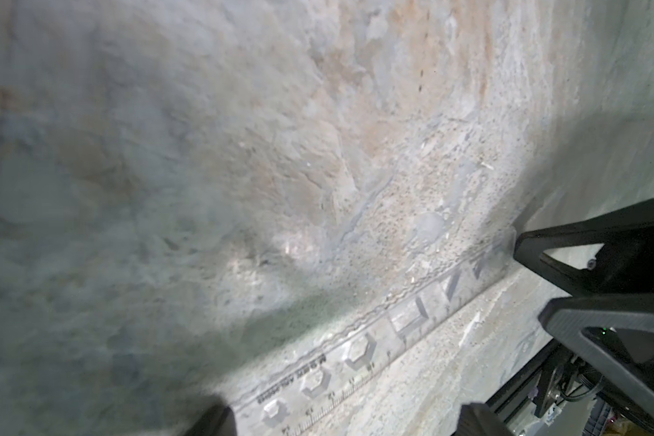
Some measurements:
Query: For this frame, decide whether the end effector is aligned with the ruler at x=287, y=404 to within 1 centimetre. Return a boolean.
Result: False
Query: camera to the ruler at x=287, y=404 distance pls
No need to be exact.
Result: About 11 centimetres
